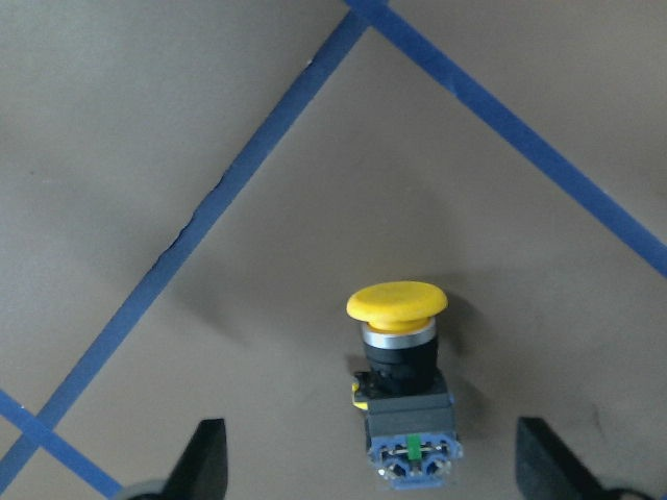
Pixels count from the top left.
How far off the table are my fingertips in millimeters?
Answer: 51mm
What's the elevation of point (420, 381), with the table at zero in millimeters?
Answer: 28mm
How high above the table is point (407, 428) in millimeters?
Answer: 30mm
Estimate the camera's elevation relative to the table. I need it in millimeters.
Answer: 203mm
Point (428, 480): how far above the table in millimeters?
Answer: 28mm
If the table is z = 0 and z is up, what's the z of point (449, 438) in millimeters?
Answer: 29mm
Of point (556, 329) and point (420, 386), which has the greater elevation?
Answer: point (420, 386)
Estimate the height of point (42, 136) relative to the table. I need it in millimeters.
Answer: 0mm
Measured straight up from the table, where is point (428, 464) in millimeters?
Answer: 27mm
